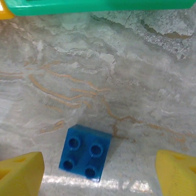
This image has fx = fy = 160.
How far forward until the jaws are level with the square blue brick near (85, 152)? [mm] 17 mm
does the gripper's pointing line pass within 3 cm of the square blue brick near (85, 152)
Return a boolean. True
